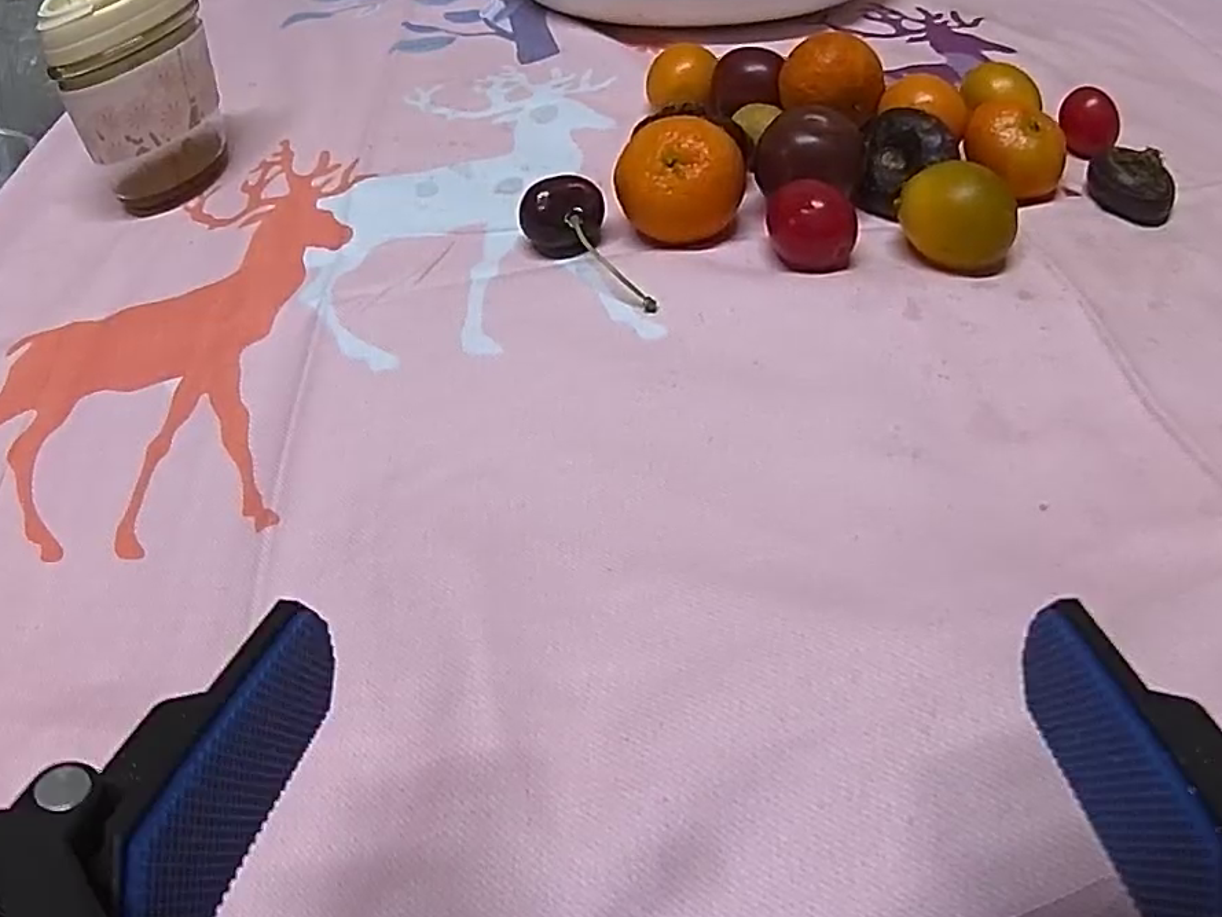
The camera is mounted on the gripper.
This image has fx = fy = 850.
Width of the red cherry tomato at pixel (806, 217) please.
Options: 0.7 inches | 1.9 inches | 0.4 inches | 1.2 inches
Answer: 1.2 inches
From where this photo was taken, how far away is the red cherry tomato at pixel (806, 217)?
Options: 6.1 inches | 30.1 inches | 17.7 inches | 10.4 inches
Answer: 10.4 inches
